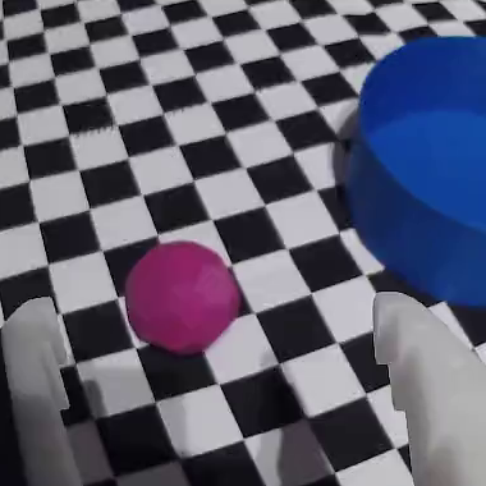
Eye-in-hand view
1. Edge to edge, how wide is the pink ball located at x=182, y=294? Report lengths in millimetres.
34
